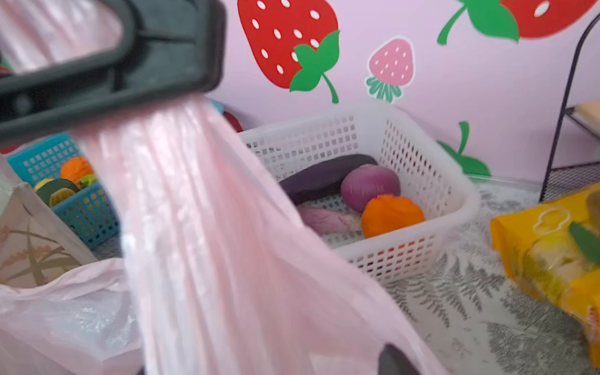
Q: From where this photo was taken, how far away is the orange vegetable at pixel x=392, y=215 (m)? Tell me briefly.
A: Along the camera's viewing axis, the orange vegetable at pixel x=392, y=215 is 0.421m out.
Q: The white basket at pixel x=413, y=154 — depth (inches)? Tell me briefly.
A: The white basket at pixel x=413, y=154 has a depth from the camera of 18.3in.
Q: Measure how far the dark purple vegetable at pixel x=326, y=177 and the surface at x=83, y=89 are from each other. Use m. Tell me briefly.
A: Between the dark purple vegetable at pixel x=326, y=177 and the surface at x=83, y=89, the distance is 0.476m.
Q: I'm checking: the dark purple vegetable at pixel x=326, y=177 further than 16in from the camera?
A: Yes.
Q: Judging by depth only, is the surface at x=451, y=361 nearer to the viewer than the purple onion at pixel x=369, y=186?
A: Yes.
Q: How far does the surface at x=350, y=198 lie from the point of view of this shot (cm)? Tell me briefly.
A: From where the picture was taken, the surface at x=350, y=198 is about 48.3cm away.
